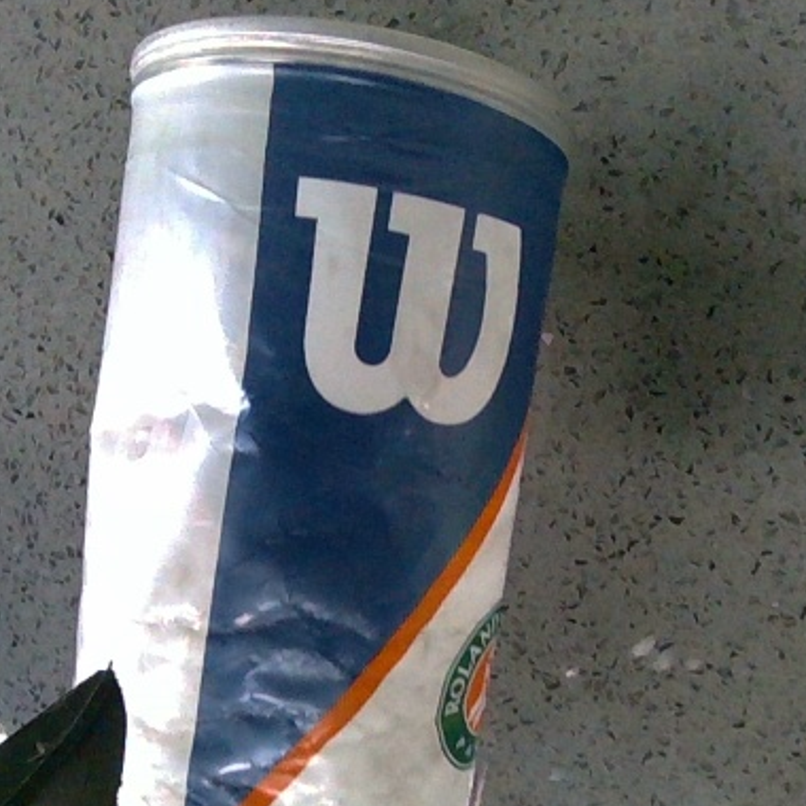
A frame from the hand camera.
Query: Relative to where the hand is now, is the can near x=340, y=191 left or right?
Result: Relative to the end effector, the can falls on the left.
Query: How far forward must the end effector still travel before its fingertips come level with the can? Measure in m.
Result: Along the tool axis, the can sits beyond the tool tip by 0.043 m.
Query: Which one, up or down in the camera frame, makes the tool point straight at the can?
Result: In the camera picture, the jaws need to travel toward the can by going up.
